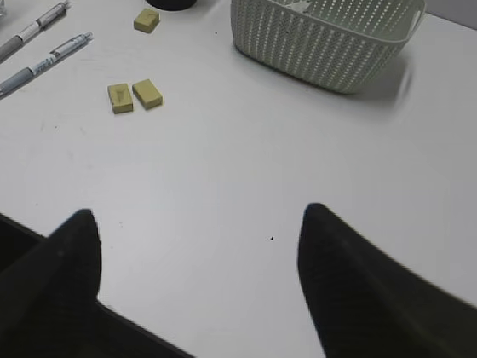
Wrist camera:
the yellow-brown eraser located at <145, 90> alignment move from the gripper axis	Left 5.6 cm, then down 5.5 cm
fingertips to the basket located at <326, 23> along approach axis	34.0 cm
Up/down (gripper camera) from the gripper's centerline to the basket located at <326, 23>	Up
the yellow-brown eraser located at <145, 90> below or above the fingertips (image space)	Above
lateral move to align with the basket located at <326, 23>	Right 13.3 cm
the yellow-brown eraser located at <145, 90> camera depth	45.8 cm
